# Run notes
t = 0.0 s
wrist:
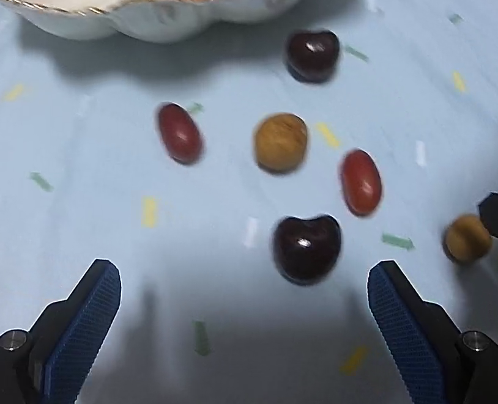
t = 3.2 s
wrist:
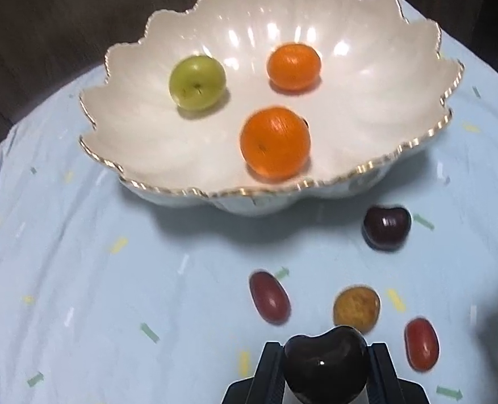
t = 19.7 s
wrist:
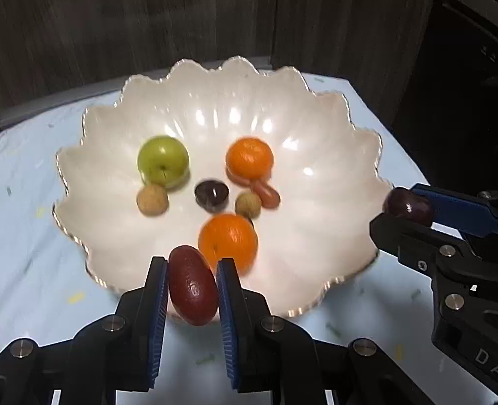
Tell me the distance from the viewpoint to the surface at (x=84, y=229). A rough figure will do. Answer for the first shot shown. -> 17cm
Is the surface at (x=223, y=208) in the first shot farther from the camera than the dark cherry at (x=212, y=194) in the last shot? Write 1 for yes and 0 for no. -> 0
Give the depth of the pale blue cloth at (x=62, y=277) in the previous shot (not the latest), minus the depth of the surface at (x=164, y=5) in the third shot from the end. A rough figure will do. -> 10cm
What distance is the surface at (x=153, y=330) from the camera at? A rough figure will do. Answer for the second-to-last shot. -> 20cm
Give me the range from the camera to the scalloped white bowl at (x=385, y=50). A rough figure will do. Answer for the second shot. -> 28cm
